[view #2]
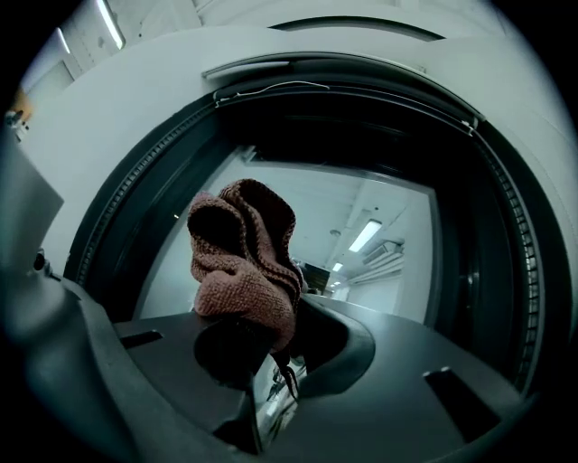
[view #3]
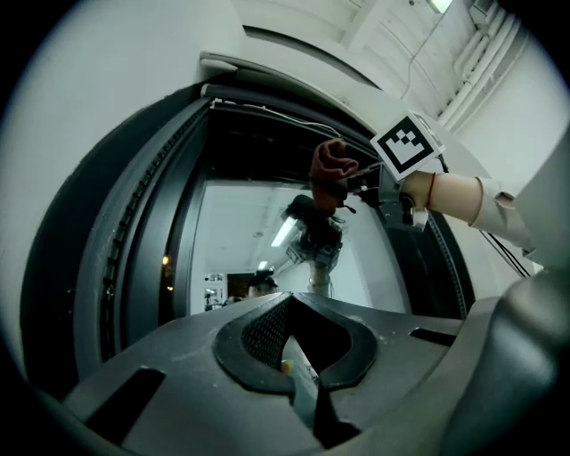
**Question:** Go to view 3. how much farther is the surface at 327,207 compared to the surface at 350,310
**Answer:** 20.1 cm.

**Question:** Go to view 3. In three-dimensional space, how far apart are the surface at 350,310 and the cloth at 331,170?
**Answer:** 20.7 cm.

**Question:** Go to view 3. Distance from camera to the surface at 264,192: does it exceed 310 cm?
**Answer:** No.

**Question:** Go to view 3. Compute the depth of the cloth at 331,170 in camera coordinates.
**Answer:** 21.1 cm.

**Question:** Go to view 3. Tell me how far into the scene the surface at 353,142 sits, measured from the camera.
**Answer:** 35.0 cm.

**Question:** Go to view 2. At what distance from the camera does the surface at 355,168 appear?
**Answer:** 35.8 cm.

